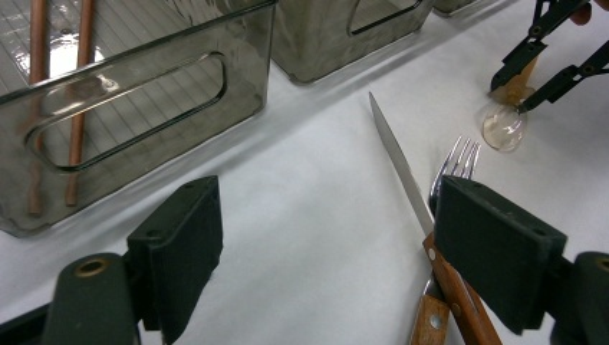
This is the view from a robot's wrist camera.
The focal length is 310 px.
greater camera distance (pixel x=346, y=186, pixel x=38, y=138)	Pixel x=346, y=186.
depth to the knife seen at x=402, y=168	19.1 cm.
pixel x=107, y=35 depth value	21.6 cm.
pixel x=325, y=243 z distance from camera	16.6 cm.
